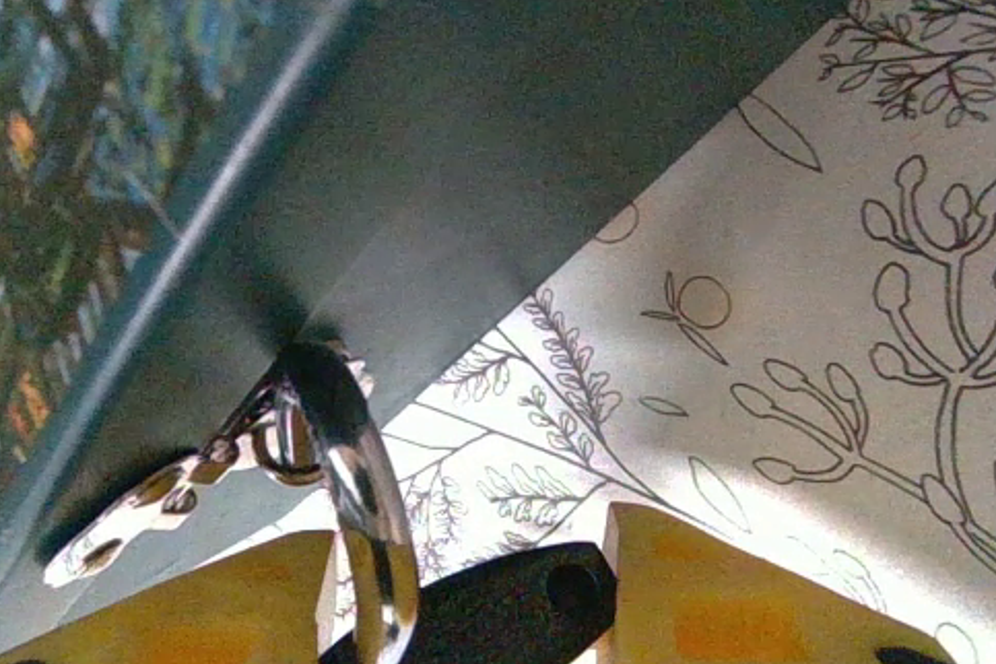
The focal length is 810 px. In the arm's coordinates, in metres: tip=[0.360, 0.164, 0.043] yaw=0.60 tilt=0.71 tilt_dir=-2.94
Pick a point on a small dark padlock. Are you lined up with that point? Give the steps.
Small dark padlock: at (483, 629)
Spot straight below the gripper: (587, 470)
Offset right in the image ~ 0.011 m, ignoring height (the point only appears left of the landing spot because of the viewpoint)
Offset up in the image ~ 0.002 m
Image right, in the arm's axes = (cos(yaw), sin(yaw)) = (cos(0.60), sin(0.60)) = (0.825, 0.565)
Image up, in the arm's axes = (-sin(yaw), cos(yaw)) = (-0.565, 0.825)
Move = offset right * image right + offset up * image up = 0.011 * (0.825, 0.565) + 0.002 * (-0.565, 0.825) = (0.008, 0.008) m
New position = tip + move = (0.360, 0.164) + (0.008, 0.008) = (0.368, 0.172) m
Length of the move = sqrt(0.008**2 + 0.008**2) = 0.011 m
Lined up (within 0.02 m)? 0.011 < 0.02, so yes
